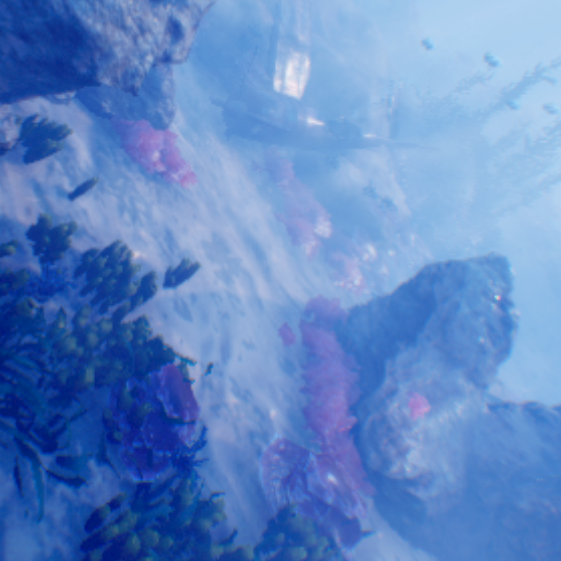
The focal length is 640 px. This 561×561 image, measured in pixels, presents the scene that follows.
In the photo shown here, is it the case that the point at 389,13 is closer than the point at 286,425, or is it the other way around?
the point at 286,425

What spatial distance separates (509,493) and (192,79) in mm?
11652

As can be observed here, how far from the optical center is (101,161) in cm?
1060

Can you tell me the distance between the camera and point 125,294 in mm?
9004

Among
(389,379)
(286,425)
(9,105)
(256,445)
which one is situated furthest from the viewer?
(389,379)

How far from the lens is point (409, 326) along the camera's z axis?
13406 mm

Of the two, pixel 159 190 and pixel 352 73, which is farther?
pixel 352 73

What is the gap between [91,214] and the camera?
9796mm

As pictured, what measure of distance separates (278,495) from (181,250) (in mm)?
4096

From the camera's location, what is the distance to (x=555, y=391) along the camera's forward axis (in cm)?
2803

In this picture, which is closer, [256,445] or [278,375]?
[256,445]

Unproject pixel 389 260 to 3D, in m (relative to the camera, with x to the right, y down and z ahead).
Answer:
(3.72, -0.97, 24.33)

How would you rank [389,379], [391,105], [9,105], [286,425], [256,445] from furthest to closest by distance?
1. [391,105]
2. [389,379]
3. [286,425]
4. [256,445]
5. [9,105]

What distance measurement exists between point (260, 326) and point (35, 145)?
5.34 meters

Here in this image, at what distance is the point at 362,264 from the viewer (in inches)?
766

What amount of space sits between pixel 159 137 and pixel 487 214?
2227cm

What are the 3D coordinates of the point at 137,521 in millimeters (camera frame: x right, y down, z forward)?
(-1608, 2506, 7481)

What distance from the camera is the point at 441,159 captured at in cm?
2882

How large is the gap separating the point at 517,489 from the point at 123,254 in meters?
8.00

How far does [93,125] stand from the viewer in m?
10.8

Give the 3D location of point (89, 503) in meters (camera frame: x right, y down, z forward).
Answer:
(-2.16, 2.37, 7.50)

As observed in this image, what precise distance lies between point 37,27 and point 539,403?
11704 mm

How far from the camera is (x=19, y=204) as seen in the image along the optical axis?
28.0ft
